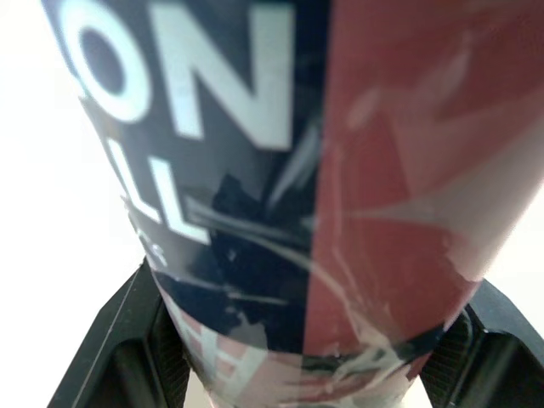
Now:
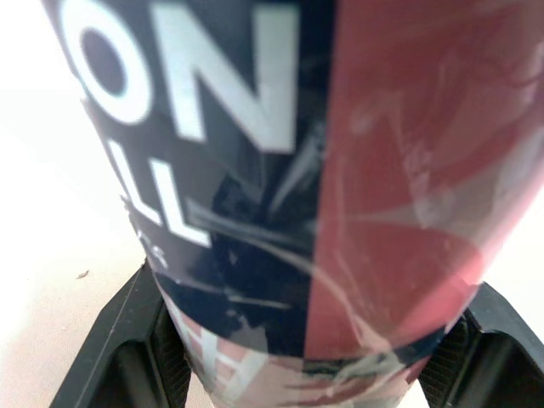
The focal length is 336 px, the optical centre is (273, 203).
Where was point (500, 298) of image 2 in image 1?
on the gripper
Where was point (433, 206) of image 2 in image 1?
moved
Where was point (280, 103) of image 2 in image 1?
moved
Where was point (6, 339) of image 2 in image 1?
hidden
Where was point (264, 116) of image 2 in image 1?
moved
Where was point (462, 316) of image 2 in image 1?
on the gripper
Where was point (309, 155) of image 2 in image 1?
moved
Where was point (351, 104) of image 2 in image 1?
moved
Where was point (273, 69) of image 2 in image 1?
moved
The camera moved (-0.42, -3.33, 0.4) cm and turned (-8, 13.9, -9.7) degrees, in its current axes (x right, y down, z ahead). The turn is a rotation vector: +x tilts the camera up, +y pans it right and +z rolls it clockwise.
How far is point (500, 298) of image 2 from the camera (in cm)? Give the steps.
Same point in image 1: it moves with the camera, so can't triangulate
Depth: about 6.6 cm
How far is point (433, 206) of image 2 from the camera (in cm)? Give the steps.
Same point in image 1: it moved, so can't triangulate
Depth: about 4.4 cm
